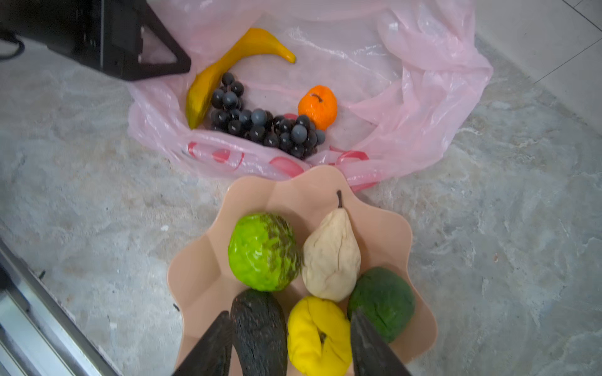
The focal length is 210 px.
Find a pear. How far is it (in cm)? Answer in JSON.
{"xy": [331, 257], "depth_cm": 20.9}
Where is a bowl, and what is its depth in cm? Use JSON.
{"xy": [384, 228], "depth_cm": 23.2}
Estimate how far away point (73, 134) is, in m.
0.283
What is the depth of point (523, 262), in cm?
29.4
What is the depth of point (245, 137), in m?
0.257
